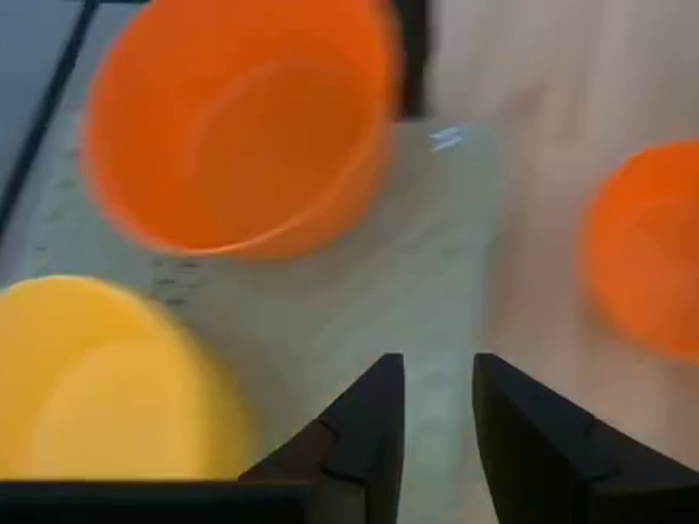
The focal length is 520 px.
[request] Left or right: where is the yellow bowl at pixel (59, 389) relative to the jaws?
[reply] For the yellow bowl at pixel (59, 389), it's left.
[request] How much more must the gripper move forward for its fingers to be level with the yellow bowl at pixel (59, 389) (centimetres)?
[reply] 10.6 cm from the fingertips.
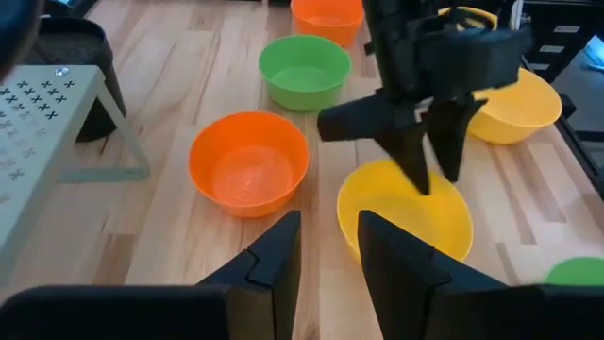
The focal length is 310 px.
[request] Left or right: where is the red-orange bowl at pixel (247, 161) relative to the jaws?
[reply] For the red-orange bowl at pixel (247, 161), it's left.
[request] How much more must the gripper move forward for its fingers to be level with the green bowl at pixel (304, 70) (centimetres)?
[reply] 38.1 cm from the fingertips.
